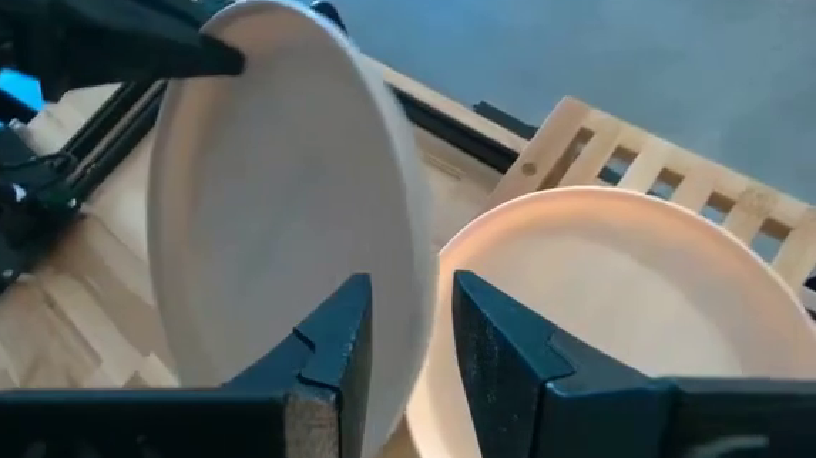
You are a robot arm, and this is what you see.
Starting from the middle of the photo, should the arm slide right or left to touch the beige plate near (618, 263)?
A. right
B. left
A
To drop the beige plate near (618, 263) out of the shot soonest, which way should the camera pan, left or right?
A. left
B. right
A
